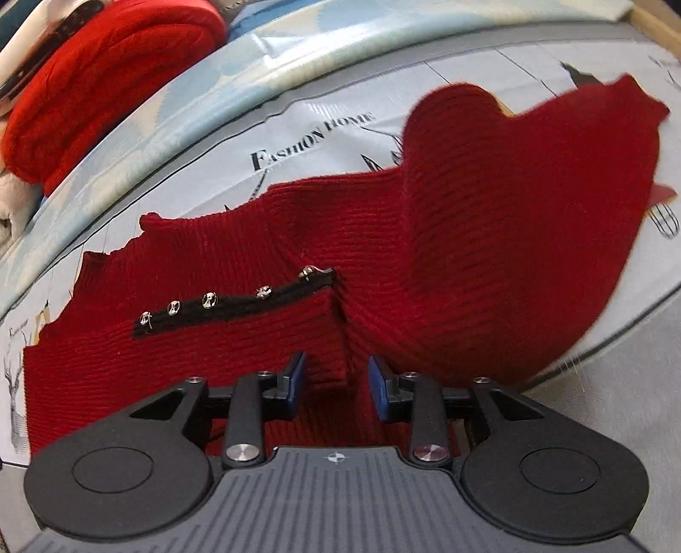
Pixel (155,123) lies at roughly 40.6 cm from the camera.
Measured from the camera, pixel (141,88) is 43.6 cm away.
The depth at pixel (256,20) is 47.0 cm.
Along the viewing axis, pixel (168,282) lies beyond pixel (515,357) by 10.9 cm.
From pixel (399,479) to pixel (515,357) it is 10.2 cm.
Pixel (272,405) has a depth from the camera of 9.1 cm.
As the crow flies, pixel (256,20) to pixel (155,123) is 31.9 cm.
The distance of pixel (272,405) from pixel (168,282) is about 19.0 cm.
